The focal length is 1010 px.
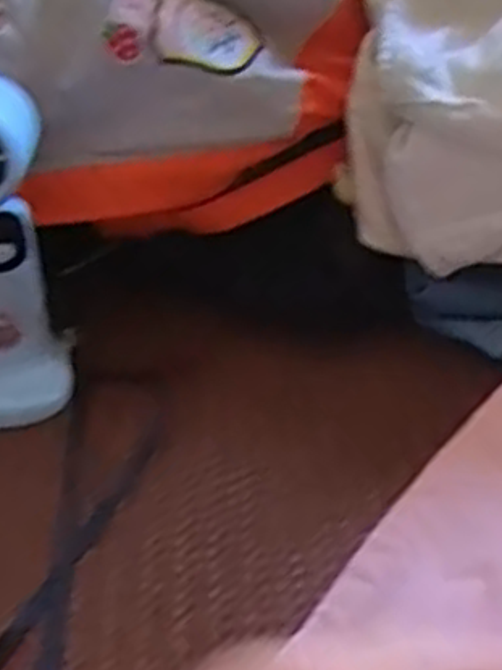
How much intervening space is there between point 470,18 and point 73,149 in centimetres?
22.8

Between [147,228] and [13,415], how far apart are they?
0.12 metres

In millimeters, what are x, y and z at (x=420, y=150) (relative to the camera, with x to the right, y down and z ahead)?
(86, -93, 509)

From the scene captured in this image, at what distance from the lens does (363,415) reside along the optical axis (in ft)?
1.87

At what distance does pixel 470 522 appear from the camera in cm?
44.5

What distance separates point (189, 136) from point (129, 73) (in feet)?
0.15

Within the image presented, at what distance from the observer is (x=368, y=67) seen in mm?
526

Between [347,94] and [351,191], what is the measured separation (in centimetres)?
5.6

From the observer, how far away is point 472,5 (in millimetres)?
531

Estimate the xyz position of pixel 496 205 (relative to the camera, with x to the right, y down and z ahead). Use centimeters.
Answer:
(12.2, -6.4, 50.3)

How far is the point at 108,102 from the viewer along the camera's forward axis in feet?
1.75

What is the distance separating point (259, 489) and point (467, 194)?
188mm

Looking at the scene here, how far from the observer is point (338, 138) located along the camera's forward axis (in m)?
0.56

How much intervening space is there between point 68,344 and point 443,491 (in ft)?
0.72

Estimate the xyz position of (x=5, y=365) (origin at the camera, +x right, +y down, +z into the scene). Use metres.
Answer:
(-0.130, 0.015, 0.549)

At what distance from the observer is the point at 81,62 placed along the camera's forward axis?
0.53m

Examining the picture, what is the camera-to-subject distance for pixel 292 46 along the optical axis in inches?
21.91

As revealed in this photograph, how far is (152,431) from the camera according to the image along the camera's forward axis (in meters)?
0.52
